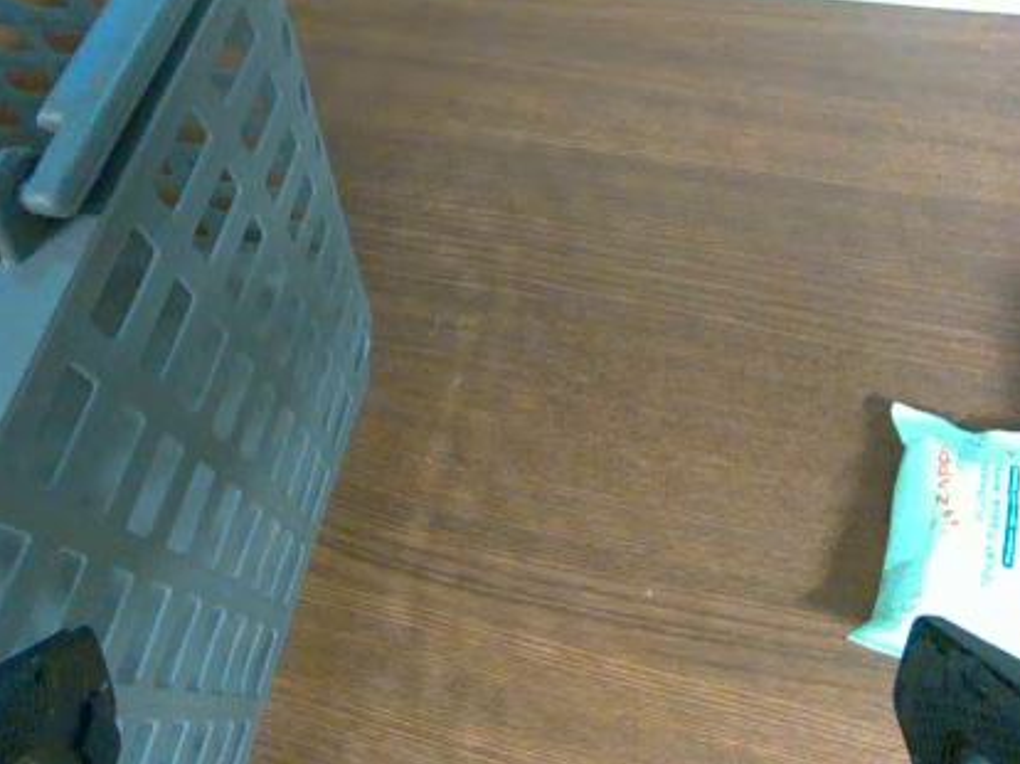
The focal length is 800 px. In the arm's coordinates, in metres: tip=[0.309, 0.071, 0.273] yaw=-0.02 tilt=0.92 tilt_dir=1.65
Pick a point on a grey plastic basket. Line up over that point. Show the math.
Grey plastic basket: at (99, 491)
Going straight down, the gripper lands at: (582, 745)
Error right in the image ≈ -0.098 m
Error up in the image ≈ 0.044 m
Image right, in the arm's axes = (cos(yaw), sin(yaw)) = (cos(-0.02), sin(-0.02)) = (1.000, -0.020)
Image up, in the arm's axes = (-sin(yaw), cos(yaw)) = (0.020, 1.000)
Move = error right * image right + error up * image up = -0.098 * (1.000, -0.020) + 0.044 * (0.020, 1.000) = (-0.097, 0.046) m
Target = tip + move = (0.309, 0.071) + (-0.097, 0.046) = (0.212, 0.117) m
Length of the move = sqrt((-0.097)^2 + 0.046^2) = 0.107 m
Lined up before moving (within 0.02 m)? 0.107 >= 0.02, so no
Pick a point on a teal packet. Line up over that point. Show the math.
Teal packet: at (991, 484)
Going straight down, the gripper lands at: (582, 745)
Error right in the image ≈ 0.178 m
Error up in the image ≈ 0.101 m
Image right, in the arm's axes = (cos(yaw), sin(yaw)) = (cos(-0.02), sin(-0.02)) = (1.000, -0.020)
Image up, in the arm's axes = (-sin(yaw), cos(yaw)) = (0.020, 1.000)
Move = error right * image right + error up * image up = 0.178 * (1.000, -0.020) + 0.101 * (0.020, 1.000) = (0.180, 0.097) m
Target = tip + move = (0.309, 0.071) + (0.180, 0.097) = (0.489, 0.168) m
Length of the move = sqrt(0.180^2 + 0.097^2) = 0.204 m
Lined up before moving (within 0.02 m)? 0.204 >= 0.02, so no
